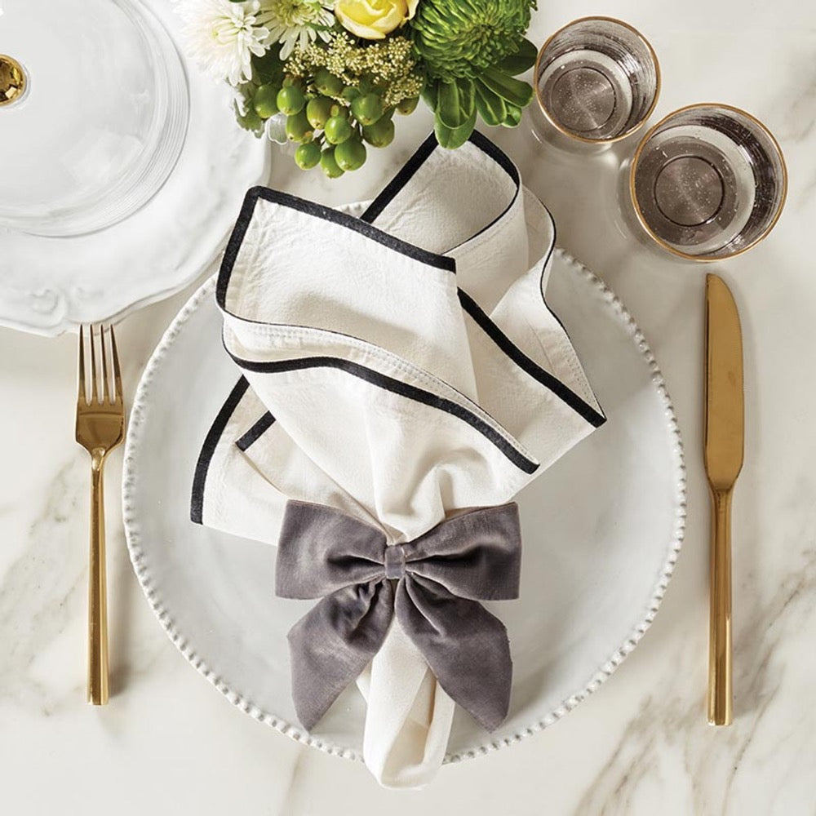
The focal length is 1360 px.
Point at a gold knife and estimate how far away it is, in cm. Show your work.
Pixel: (721, 481)
Opposite edges: (718, 722), (721, 278)
Span in the image = √((721 - 718)² + (722 - 278)²) = 444 px
Real span ≈ 23.4 cm
Distance from the camera = focal length × real span / span in the image = 1360 × 23.4 / 444 = 71.7 cm
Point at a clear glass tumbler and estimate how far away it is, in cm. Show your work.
Pixel: (705, 182)
Opposite edges: (625, 211), (782, 156)
Span in the image = √((782 - 625)² + (211 - 156)²) = 166 px
Real span ≈ 8.7 cm
Distance from the camera = focal length × real span / span in the image = 1360 × 8.7 / 166 = 71.3 cm
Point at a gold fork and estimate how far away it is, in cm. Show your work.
Pixel: (99, 446)
Opposite edges: (95, 704), (102, 329)
Span in the image = √((102 - 95)² + (704 - 329)²) = 375 px
Real span ≈ 19.8 cm
Distance from the camera = focal length × real span / span in the image = 1360 × 19.8 / 375 = 71.8 cm
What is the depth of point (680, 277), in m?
0.723
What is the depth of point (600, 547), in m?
0.709
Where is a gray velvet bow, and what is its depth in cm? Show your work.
Pixel: (414, 601)
Opposite edges: (277, 594), (517, 596)
Span in the image = √((517 - 277)² + (596 - 594)²) = 240 px
Real span ≈ 11.7 cm
Distance from the camera = focal length × real span / span in the image = 1360 × 11.7 / 240 = 66.3 cm
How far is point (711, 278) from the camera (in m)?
0.718
